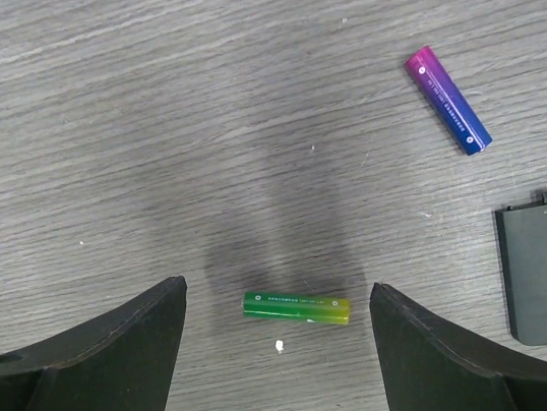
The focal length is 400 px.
How far does the small blue cylindrical battery at pixel [423, 66] lie from the point of view of this shot? I need it in cm. Digits only.
14.2
Whats the length of the small blue cylindrical battery at pixel [423, 66]
I need it in cm. Digits only.
4.2
